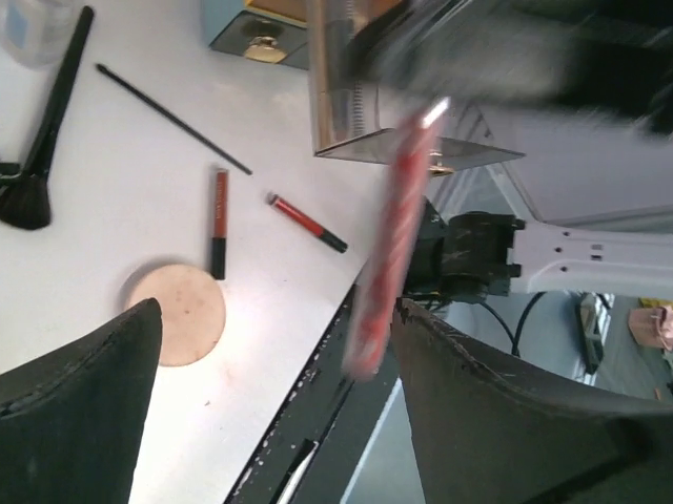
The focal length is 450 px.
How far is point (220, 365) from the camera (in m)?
0.41
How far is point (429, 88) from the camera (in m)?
0.12
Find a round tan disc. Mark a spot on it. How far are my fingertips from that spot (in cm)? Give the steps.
Where the fingertips would meet: pixel (276, 307), depth ≈ 14.9 cm
Round tan disc: pixel (184, 288), depth ≈ 38.8 cm
Forward = object depth − fingertip depth = 38.8 − 14.9 = 23.9 cm
Right of the fingertips ≈ -8.1 cm
Down from the fingertips ≈ 1.2 cm
Straight-line distance = √(forward² + right² + down²) = √(23.9² + (-8.1)² + 1.2²) = 25.3 cm
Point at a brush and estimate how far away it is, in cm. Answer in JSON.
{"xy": [20, 209], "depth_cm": 32.1}
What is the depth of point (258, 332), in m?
0.44
